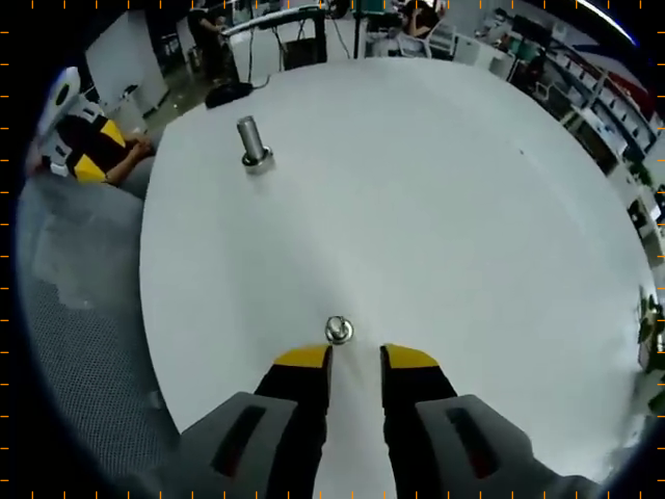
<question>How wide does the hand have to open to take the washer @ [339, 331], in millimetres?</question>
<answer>The true width of the washer @ [339, 331] is 22 mm.</answer>
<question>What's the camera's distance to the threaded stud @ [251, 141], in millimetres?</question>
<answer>The threaded stud @ [251, 141] lies at roughly 193 mm from the camera.</answer>
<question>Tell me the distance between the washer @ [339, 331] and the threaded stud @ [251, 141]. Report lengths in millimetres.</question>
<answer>Measured point to point, the washer @ [339, 331] and the threaded stud @ [251, 141] are 200 mm apart.</answer>
